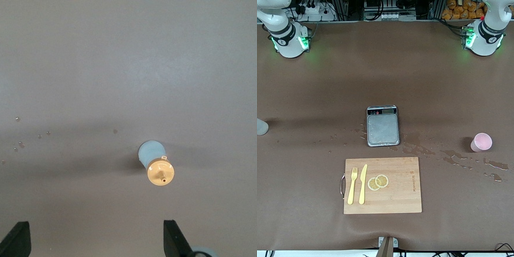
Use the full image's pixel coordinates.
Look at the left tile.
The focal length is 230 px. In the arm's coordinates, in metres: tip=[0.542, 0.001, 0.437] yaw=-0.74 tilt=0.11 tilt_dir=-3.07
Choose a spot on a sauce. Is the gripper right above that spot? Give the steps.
Sauce: at (157, 164)
Spot straight below the gripper: (119, 131)
Error right in the picture ≈ 0.081 m
Error up in the picture ≈ -0.043 m
Picture right, in the arm's axes = (cos(yaw), sin(yaw)) = (cos(-0.74), sin(-0.74)) = (0.738, -0.674)
Picture up, in the arm's axes = (-sin(yaw), cos(yaw)) = (0.674, 0.738)
Move = error right · picture right + error up · picture up = 0.081 · (0.738, -0.674) + (-0.043) · (0.674, 0.738) = (0.031, -0.086) m
New position = tip + move = (0.542, 0.001) + (0.031, -0.086) = (0.573, -0.085) m
Distance to move = √(0.031² + (-0.086)²) = 0.091 m
Lined up (within 0.02 m)? 0.091 ≥ 0.02, so no
